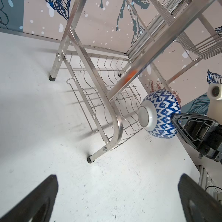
[request] how far do the fingers have to go forward to get to the blue-and-white diamond bowl at (161,113)
Round it. Tell me briefly.
[reply] Something like 17 cm.
[request] Sideways distance, fingertips to the blue-and-white diamond bowl at (161,113)? Round it. Tell me briefly.
[reply] That's 10 cm to the right.
